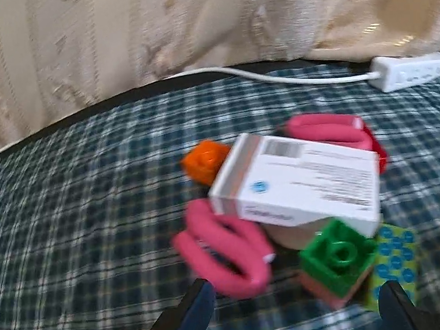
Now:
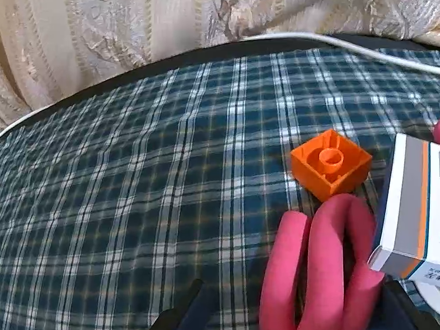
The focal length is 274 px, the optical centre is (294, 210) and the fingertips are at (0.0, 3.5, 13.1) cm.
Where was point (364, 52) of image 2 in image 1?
[254, 76]
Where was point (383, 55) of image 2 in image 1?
[269, 77]
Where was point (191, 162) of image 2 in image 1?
[126, 171]
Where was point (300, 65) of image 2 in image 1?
[206, 94]
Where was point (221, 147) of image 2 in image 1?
[146, 159]
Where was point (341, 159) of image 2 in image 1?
[215, 156]
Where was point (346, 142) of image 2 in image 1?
[220, 145]
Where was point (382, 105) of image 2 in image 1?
[261, 116]
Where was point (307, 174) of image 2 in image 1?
[195, 169]
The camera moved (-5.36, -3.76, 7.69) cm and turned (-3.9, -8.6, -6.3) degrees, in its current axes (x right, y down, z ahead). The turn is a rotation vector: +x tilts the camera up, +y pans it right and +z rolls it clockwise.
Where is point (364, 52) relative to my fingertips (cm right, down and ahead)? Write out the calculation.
In image 1: (254, 76)
Lens distortion: too large to triangulate
Depth by eye ≈ 24.1 cm
Right of the camera ≈ 7.2 cm
Down from the camera ≈ -16.3 cm
From the fingertips = (right, down, depth) - fingertips = (7.2, -16.3, 24.1) - (0.0, 3.5, 13.1) = (7.2, -19.8, 11.0) cm
Would closing now pinch that exact spot? no
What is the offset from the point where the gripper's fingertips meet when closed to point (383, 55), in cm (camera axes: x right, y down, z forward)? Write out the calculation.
In image 1: (269, 77)
Lens distortion: too large to triangulate
Depth by eye ≈ 23.5 cm
Right of the camera ≈ 8.9 cm
Down from the camera ≈ -15.7 cm
From the fingertips = (right, down, depth) - fingertips = (8.9, -15.7, 23.5) - (0.0, 3.5, 13.1) = (8.9, -19.2, 10.4) cm
Would closing now pinch that exact spot? no
